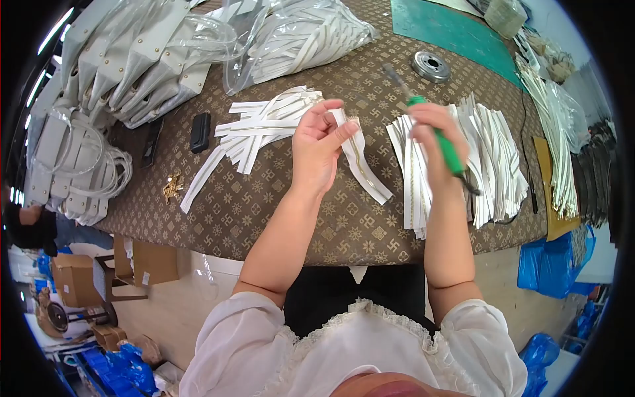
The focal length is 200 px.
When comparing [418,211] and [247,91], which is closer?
[418,211]

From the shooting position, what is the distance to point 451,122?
6.89 inches

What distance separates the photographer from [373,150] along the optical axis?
384 mm

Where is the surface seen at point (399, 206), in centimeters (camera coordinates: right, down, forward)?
(16.1, 1.9, 36.0)

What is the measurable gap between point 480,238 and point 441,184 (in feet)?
0.846

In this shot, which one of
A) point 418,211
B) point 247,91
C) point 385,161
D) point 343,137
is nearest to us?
point 343,137

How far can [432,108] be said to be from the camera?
0.189 meters

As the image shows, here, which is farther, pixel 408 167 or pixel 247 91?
pixel 247 91

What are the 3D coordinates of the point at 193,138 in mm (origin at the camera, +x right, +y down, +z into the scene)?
(-294, -143, 417)

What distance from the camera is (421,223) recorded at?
341 mm

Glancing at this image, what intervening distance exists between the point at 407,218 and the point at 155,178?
25.05 inches

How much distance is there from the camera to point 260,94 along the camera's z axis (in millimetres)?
446

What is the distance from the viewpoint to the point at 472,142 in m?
0.313

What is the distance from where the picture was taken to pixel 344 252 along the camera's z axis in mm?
355

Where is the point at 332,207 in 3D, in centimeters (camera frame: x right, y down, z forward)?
(3.3, 1.9, 37.4)

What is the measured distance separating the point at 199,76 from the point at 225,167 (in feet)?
1.101

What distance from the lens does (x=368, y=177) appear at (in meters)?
0.351

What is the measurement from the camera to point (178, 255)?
3.911ft

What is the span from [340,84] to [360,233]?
1.107 feet

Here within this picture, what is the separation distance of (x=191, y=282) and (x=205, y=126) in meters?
1.240

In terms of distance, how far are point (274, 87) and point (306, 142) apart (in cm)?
28.9

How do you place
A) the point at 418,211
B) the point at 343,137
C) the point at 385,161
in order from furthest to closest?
the point at 385,161
the point at 418,211
the point at 343,137
